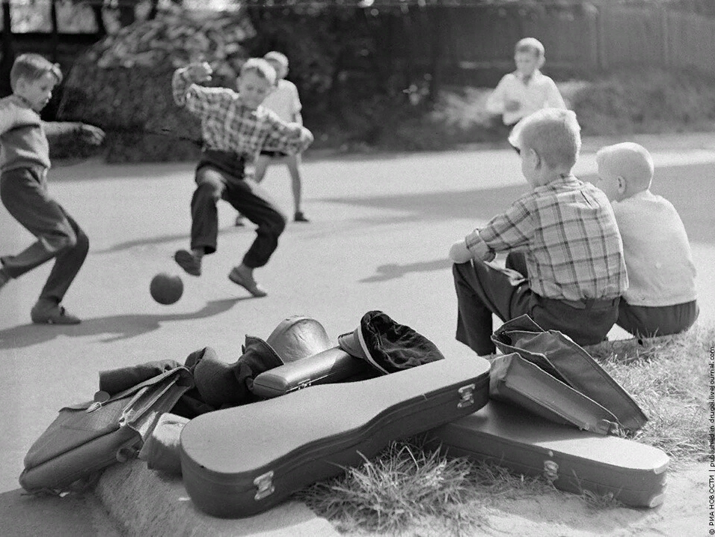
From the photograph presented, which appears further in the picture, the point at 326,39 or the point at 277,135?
the point at 326,39

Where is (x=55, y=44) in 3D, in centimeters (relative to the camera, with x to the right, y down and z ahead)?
(-659, -488, 2126)

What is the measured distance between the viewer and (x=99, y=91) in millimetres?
18848

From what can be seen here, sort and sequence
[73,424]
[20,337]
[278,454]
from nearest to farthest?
[278,454], [73,424], [20,337]

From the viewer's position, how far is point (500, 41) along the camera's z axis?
22919 millimetres

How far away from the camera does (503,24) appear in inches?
903

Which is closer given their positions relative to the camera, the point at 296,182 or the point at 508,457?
the point at 508,457

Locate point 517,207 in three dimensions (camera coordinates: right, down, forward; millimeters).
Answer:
(673, -254, 4082)

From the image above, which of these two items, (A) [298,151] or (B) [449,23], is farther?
(B) [449,23]

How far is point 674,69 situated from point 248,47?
852 cm

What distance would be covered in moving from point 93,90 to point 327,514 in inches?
680

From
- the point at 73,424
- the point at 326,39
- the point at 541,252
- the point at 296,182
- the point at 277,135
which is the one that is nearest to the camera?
the point at 73,424

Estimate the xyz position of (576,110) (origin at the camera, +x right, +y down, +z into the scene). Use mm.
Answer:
(4842, -3493, 21528)

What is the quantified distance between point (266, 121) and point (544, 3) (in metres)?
17.3

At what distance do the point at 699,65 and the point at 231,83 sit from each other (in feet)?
28.9

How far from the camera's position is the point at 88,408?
11.6ft

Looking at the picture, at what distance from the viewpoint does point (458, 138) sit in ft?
68.8

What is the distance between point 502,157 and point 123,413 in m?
14.6

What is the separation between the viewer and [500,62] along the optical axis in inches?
902

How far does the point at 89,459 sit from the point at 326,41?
61.0 feet

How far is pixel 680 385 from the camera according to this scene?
13.0ft

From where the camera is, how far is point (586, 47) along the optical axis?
74.2ft

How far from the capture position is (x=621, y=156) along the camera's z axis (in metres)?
4.61
